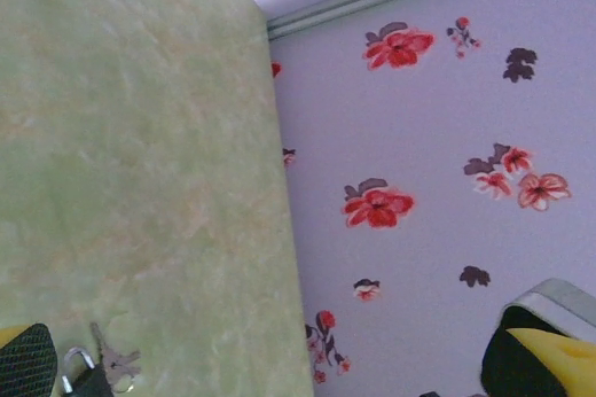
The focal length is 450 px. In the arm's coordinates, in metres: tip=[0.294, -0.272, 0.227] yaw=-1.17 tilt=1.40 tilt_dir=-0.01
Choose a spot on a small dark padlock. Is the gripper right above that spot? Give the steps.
Small dark padlock: at (88, 396)
Where the gripper would land: left of the picture
Gap right in the picture ≈ 0.157 m
Gap up in the picture ≈ 0.022 m
Picture right, in the arm's axes = (cos(yaw), sin(yaw)) = (cos(-1.17), sin(-1.17)) = (0.390, -0.921)
Picture up, in the arm's axes = (-sin(yaw), cos(yaw)) = (0.921, 0.390)
Move = gap right × picture right + gap up × picture up = 0.157 × (0.390, -0.921) + 0.022 × (0.921, 0.390) = (0.081, -0.136) m
Target = tip + move = (0.294, -0.272) + (0.081, -0.136) = (0.375, -0.408) m
Distance to move = √(0.081² + (-0.136)²) = 0.158 m
Lined up (within 0.02 m)? 0.158 ≥ 0.02, so no
